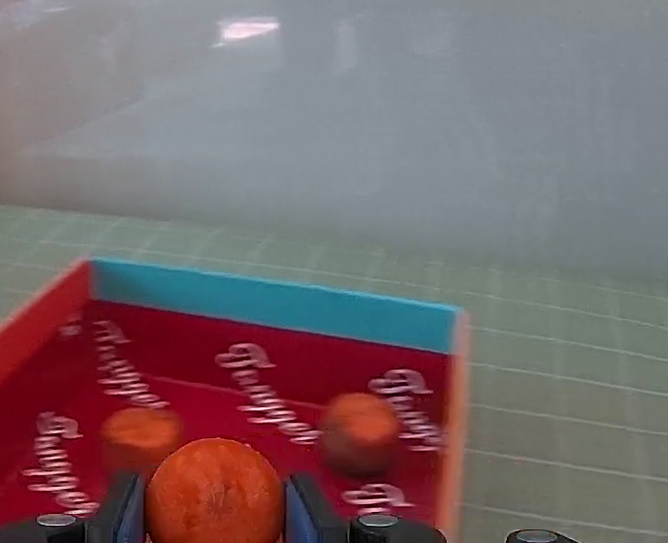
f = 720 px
Pixel (475, 67) appears at a camera distance of 0.46 metres.
Pixel (667, 198) appears at a camera distance of 0.45 metres.
Pixel (370, 278) appears at a camera distance of 0.43 metres.
Pixel (449, 498) appears at a camera distance of 0.19 metres.
Pixel (13, 470) appears at a camera distance of 0.25 metres.
Pixel (566, 230) appears at a camera distance of 0.48 metres.
